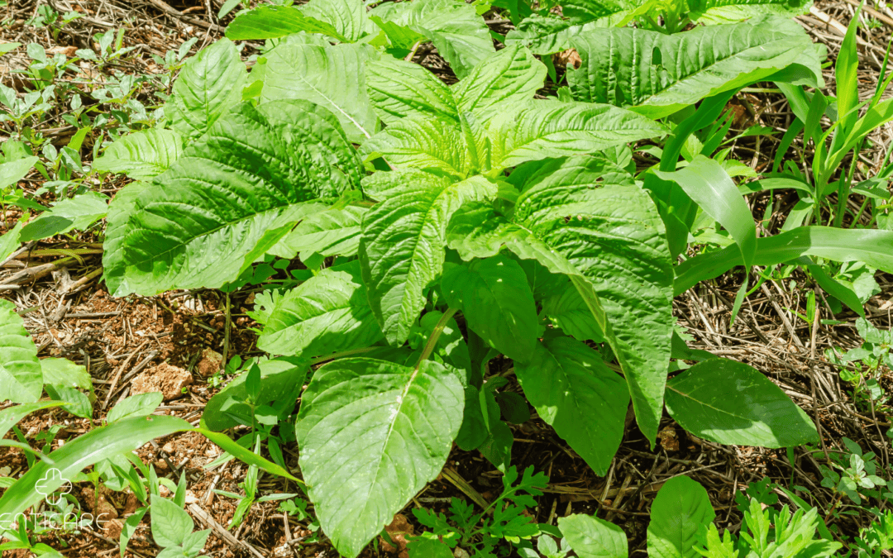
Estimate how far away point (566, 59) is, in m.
1.130
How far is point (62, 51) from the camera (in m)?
1.104
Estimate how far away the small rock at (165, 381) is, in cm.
95.8
